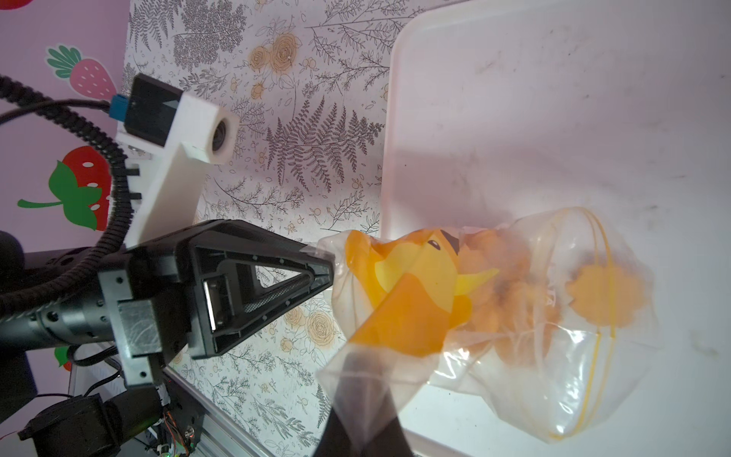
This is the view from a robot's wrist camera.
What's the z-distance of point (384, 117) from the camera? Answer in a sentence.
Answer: From where the picture was taken, point (384, 117) is about 10.4 inches away.
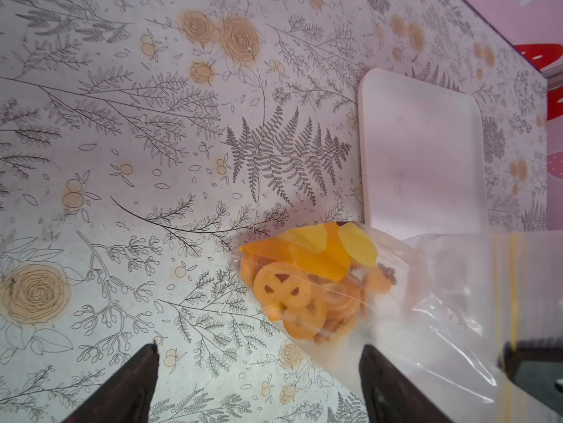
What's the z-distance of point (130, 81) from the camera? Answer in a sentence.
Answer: From where the picture was taken, point (130, 81) is about 7.4 inches away.
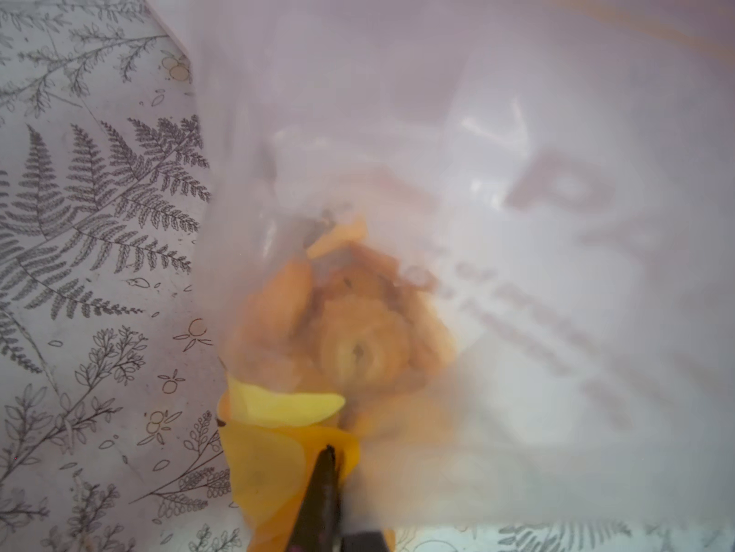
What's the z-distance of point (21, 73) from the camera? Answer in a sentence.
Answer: From where the picture was taken, point (21, 73) is about 5.6 inches away.
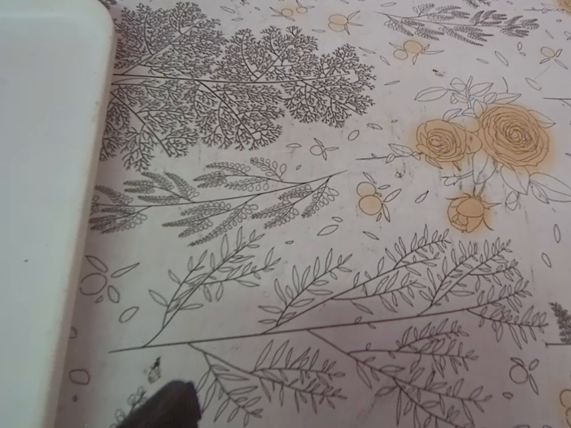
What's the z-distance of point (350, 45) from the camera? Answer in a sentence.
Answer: From where the picture was taken, point (350, 45) is about 9.2 inches away.
